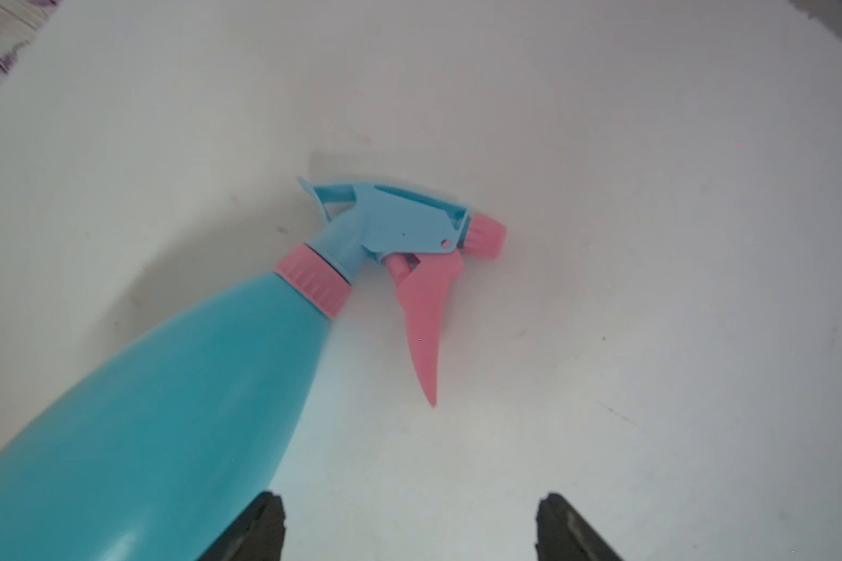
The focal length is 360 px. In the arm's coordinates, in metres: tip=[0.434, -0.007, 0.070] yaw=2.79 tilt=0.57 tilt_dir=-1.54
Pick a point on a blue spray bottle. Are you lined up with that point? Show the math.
Blue spray bottle: pixel (77, 527)
Spot straight below the gripper: (437, 442)
Error right in the picture ~ -0.083 m
Error up in the picture ~ -0.005 m
Picture right, in the arm's axes = (cos(yaw), sin(yaw)) = (cos(2.79), sin(2.79)) = (-0.939, 0.344)
Picture up, in the arm's axes = (-sin(yaw), cos(yaw)) = (-0.344, -0.939)
Move = error right * picture right + error up * picture up = -0.083 * (-0.939, 0.344) + (-0.005) * (-0.344, -0.939) = (0.080, -0.024) m
New position = tip + move = (0.434, -0.007) + (0.080, -0.024) = (0.514, -0.031) m
Distance to move = sqrt(0.080**2 + (-0.024)**2) = 0.084 m
Lined up (within 0.02 m)? 0.084 >= 0.02, so no
